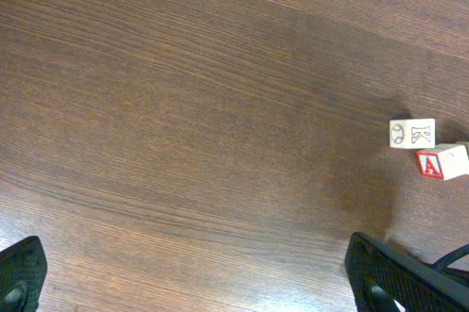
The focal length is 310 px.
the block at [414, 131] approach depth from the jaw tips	0.217 m.
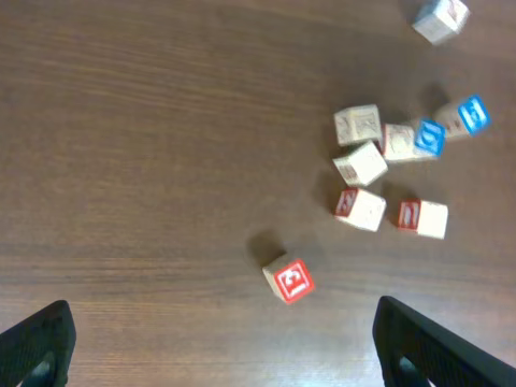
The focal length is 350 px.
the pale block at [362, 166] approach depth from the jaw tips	0.228 m.
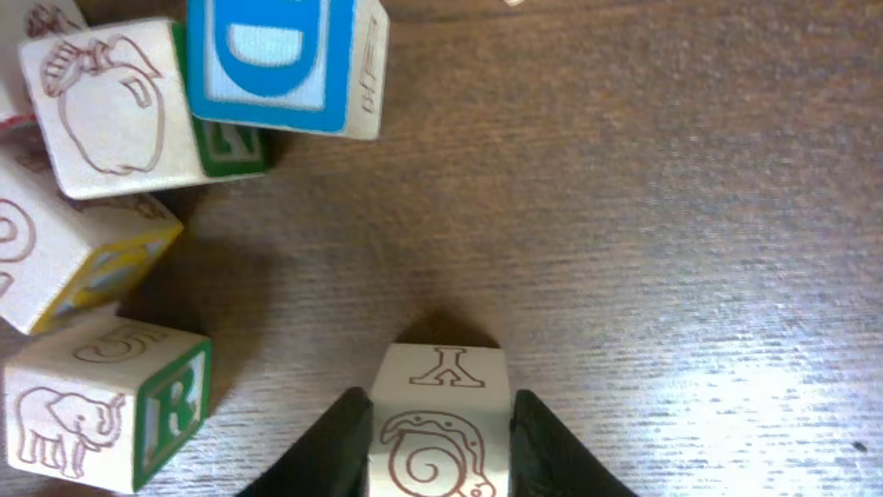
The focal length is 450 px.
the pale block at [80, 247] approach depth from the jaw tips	0.011 m.
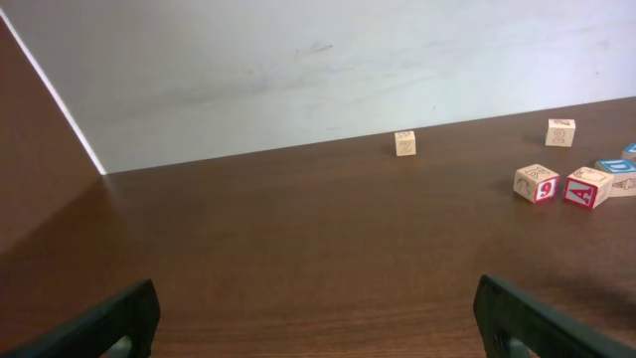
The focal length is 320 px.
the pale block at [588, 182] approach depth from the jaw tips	0.226 m.
